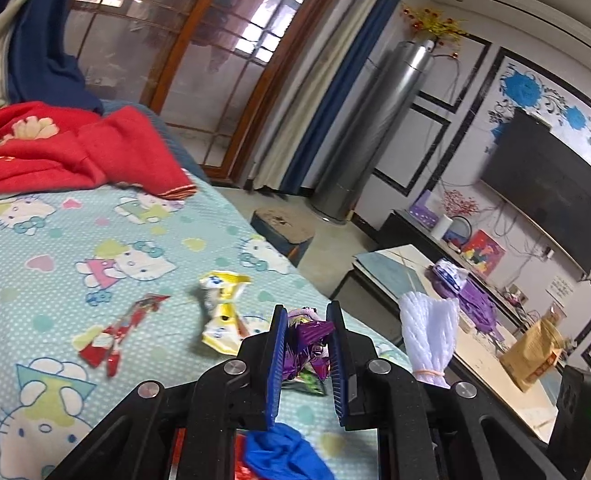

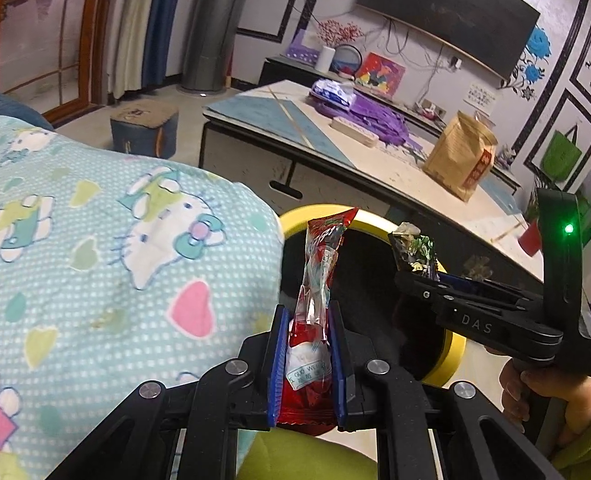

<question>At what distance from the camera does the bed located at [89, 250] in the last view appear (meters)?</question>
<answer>0.17 m</answer>
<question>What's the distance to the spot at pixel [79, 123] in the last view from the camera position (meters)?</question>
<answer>1.32 m</answer>
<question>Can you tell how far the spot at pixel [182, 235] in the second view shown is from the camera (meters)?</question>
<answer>0.19 m</answer>
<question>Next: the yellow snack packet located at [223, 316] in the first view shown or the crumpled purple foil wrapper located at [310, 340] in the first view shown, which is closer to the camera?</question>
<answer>The crumpled purple foil wrapper</answer>
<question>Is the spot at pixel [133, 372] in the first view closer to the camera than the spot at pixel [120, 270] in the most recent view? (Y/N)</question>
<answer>N</answer>
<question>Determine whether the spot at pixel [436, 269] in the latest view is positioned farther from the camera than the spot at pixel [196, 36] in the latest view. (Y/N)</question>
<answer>N</answer>
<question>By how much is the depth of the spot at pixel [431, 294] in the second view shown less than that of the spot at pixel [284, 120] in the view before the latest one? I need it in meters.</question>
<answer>1.82 m</answer>
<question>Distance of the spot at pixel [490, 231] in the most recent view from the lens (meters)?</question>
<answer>0.73 m</answer>
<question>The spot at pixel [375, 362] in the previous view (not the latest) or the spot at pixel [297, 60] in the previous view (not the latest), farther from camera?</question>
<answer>The spot at pixel [297, 60] in the previous view (not the latest)</answer>
